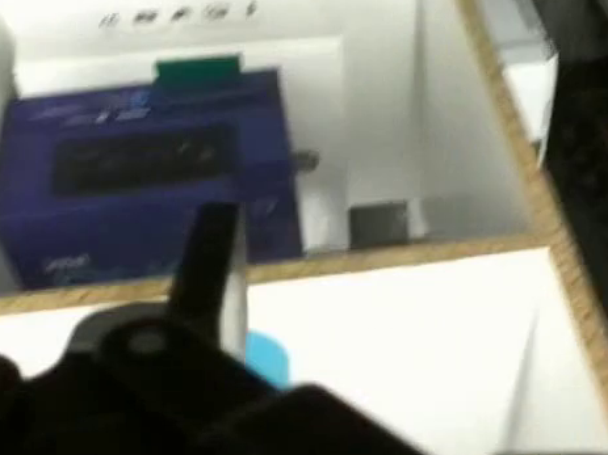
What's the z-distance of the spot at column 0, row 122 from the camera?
approximately 65.0 cm
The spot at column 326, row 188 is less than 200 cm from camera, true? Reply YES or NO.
YES
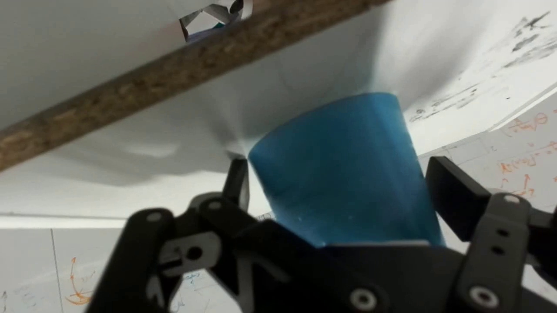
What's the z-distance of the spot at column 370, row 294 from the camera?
approximately 6.9 cm
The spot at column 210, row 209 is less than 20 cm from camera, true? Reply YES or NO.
YES
